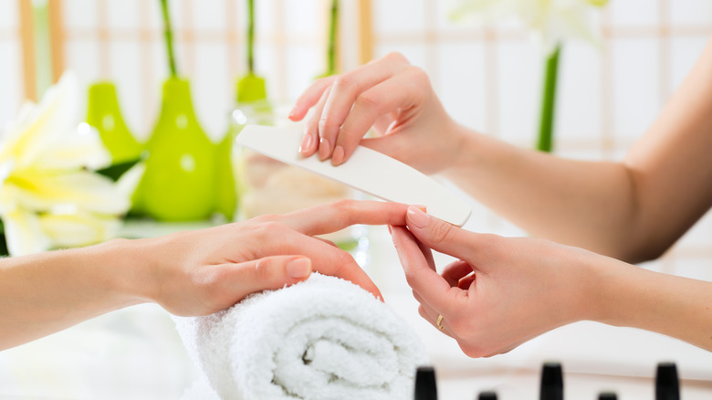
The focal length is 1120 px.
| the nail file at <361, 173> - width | 2.7 cm |
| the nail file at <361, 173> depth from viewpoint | 75.9 cm |
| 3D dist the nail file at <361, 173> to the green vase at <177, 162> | 46.0 cm |
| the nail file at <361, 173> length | 16.3 cm |
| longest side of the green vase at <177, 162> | 14.9 cm |
